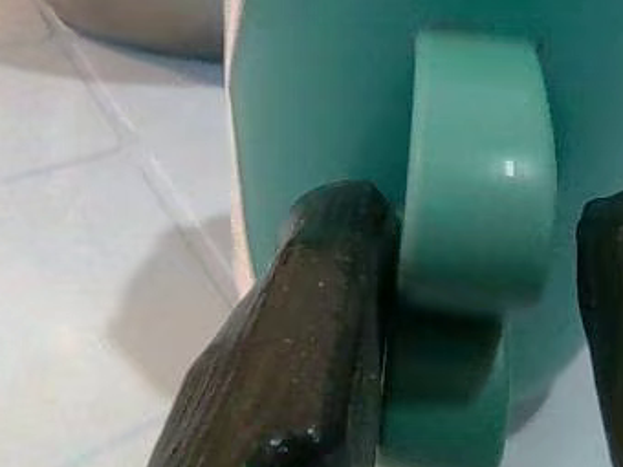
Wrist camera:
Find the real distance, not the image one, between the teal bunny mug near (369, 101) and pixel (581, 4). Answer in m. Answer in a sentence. I get 0.030 m.
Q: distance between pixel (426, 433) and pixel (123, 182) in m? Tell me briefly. 0.142 m or so.
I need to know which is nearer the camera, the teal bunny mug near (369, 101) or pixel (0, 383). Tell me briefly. The teal bunny mug near (369, 101), it seems.
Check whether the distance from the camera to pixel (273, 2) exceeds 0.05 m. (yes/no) Yes.
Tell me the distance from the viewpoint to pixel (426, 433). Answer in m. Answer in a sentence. I'd estimate 0.095 m.
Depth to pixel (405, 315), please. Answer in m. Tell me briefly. 0.086 m.
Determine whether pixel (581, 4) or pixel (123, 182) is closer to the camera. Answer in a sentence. Pixel (581, 4) sits closer.
